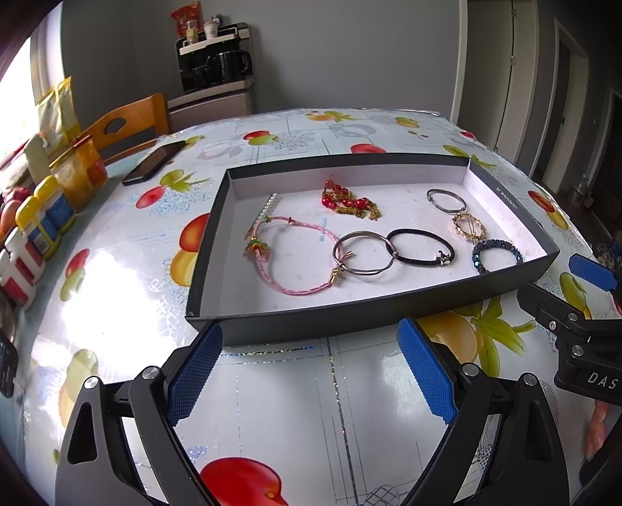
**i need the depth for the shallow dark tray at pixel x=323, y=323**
12.7 cm

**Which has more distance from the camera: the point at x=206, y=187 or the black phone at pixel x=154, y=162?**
The black phone at pixel x=154, y=162

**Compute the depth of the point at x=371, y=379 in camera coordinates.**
12.4 cm

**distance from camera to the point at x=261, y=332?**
12.7 cm

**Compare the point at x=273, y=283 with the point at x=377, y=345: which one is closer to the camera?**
The point at x=377, y=345

